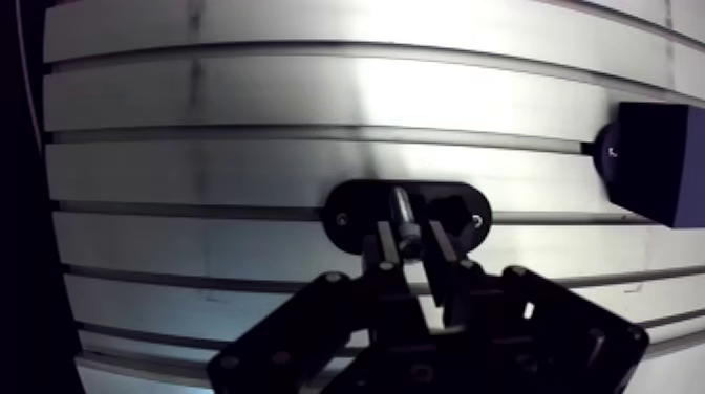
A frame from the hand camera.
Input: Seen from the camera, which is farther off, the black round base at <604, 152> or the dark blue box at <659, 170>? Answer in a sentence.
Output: The black round base sits farther back.
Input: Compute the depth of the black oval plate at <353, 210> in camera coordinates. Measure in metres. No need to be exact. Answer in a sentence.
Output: The camera is 0.23 m from the black oval plate at <353, 210>.
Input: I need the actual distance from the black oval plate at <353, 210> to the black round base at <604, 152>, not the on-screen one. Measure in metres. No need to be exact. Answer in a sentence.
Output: My estimate is 0.18 m.
